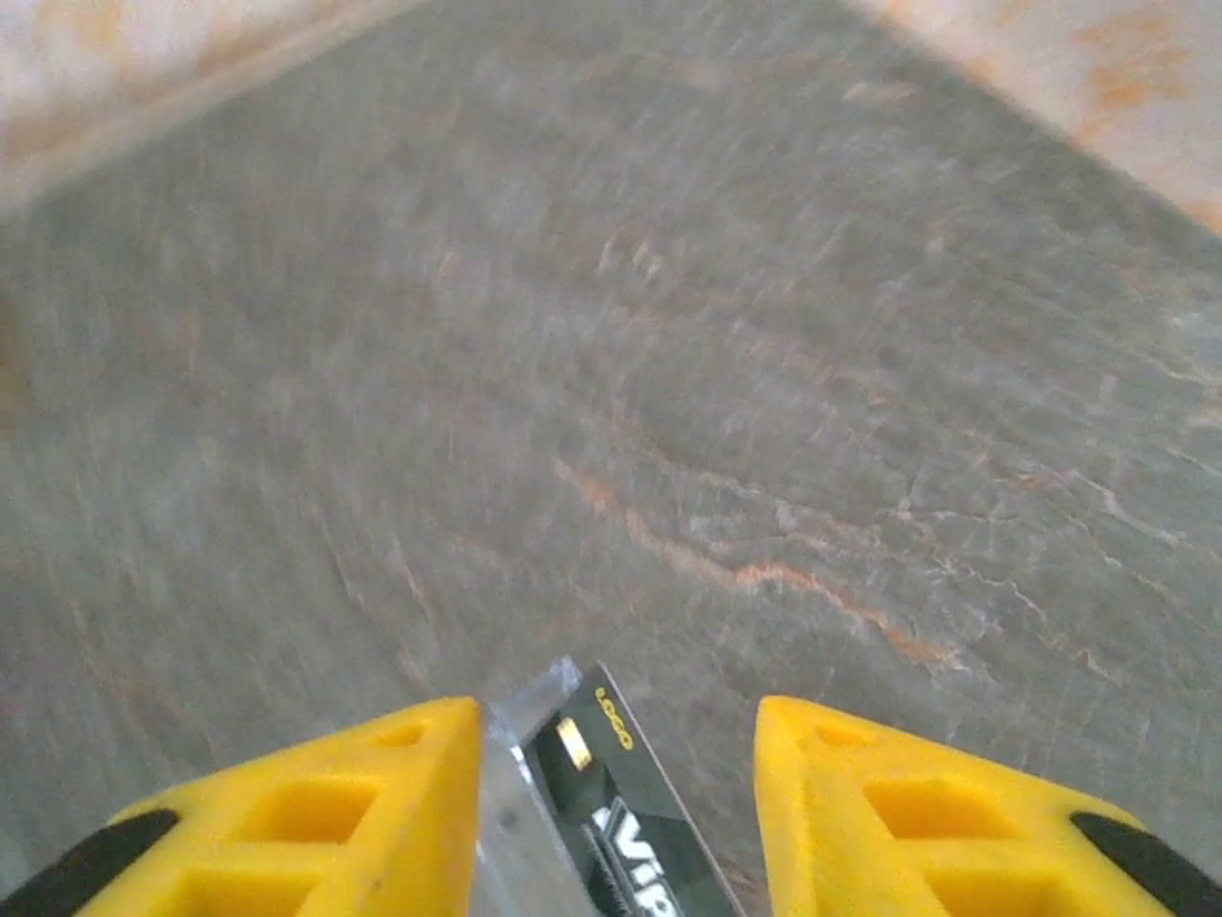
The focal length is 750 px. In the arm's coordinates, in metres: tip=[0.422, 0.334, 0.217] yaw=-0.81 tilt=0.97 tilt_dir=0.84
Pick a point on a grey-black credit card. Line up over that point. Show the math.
Grey-black credit card: at (642, 860)
Going straight down, the gripper lands at: (664, 792)
Gap right in the image: about -0.007 m
Gap up in the image: about -0.014 m
Image right, in the arm's axes = (cos(yaw), sin(yaw)) = (cos(-0.81), sin(-0.81)) = (0.689, -0.724)
Image up, in the arm's axes = (-sin(yaw), cos(yaw)) = (0.724, 0.689)
Move = gap right * image right + gap up * image up = -0.007 * (0.689, -0.724) + (-0.014) * (0.724, 0.689) = (-0.015, -0.005) m
Target = tip + move = (0.422, 0.334) + (-0.015, -0.005) = (0.407, 0.329) m
Length of the move = sqrt((-0.015)^2 + (-0.005)^2) = 0.016 m
Already lined up (within 0.02 m)? 0.016 < 0.02, so yes
